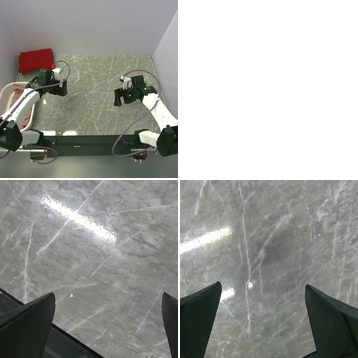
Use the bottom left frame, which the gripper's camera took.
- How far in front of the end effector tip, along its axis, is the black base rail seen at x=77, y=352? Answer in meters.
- Around 0.024 meters
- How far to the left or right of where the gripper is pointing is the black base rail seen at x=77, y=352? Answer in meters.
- 0.060 meters left
